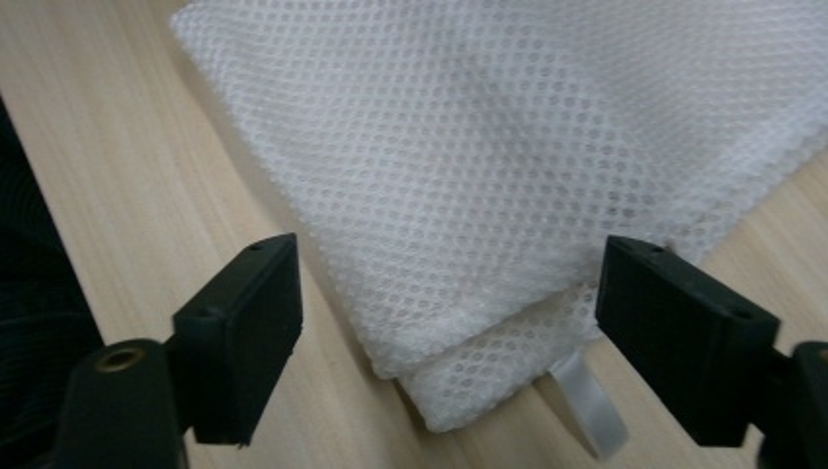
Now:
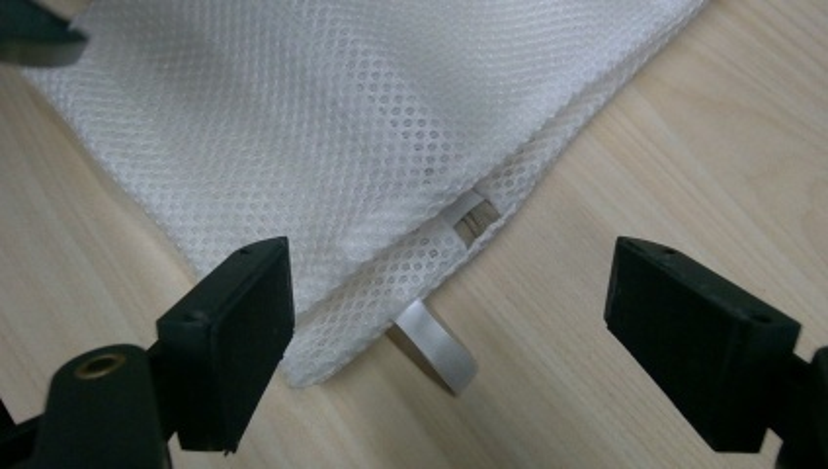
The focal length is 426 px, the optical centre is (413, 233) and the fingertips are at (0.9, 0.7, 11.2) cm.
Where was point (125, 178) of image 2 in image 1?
[273, 166]
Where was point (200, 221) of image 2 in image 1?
[348, 226]
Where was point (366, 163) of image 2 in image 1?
[549, 190]
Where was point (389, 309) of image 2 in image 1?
[544, 356]
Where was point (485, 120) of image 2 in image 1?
[694, 157]
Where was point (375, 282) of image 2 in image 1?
[529, 322]
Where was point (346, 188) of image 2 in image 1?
[520, 215]
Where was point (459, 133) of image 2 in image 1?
[665, 171]
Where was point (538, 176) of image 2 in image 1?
[732, 227]
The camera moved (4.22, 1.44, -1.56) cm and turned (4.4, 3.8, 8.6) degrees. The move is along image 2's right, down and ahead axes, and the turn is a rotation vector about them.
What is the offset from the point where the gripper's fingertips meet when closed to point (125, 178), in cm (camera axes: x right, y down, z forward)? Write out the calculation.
In image 1: (273, 166)
Lens distortion: small
With the camera's turn undone = (273, 166) rotated by (-4.4, -3.8, -8.6) degrees = (236, 222)
Shift in x = 236 - 125 = 111 px
Pixels from centre = 236 - 413 = -177 px
Depth = (focal length * move right - pixels from centre * move ahead) / shift = (426 * 4.22 - (-177) * (-1.56)) / 111 = (1797.72 - 276.12) / 111 = 1521.6 / 111 = 13.7 cm
Right of the camera = (x - centre x) * depth / focal length = (125 - 413) * 13.7 / 426 = -9.3 cm
Down from the camera = (y - centre y) * depth / focal length = (178 - 233) * 13.7 / 426 = -1.8 cm
Offset = (right, down, depth) - fingertips = (-9.3, -1.8, 13.7) - (0.9, 0.7, 11.2) = (-10.2, -2.5, 2.5) cm
Between the fingers? no
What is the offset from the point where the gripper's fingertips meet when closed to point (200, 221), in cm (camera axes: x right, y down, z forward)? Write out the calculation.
In image 1: (348, 226)
Lens distortion: small
With the camera's turn undone = (348, 226) rotated by (-4.4, -3.8, -8.6) degrees = (321, 271)
Shift in x = 321 - 200 = 121 px
Pixels from centre = 321 - 413 = -92 px
Depth = (focal length * move right - pixels from centre * move ahead) / shift = (426 * 4.22 - (-92) * (-1.56)) / 121 = (1797.72 - 143.52) / 121 = 1654.2 / 121 = 13.7 cm
Right of the camera = (x - centre x) * depth / focal length = (200 - 413) * 13.7 / 426 = -6.8 cm
Down from the camera = (y - centre y) * depth / focal length = (221 - 233) * 13.7 / 426 = -0.4 cm
Offset = (right, down, depth) - fingertips = (-6.8, -0.4, 13.7) - (0.9, 0.7, 11.2) = (-7.7, -1.1, 2.5) cm
Between the fingers? no
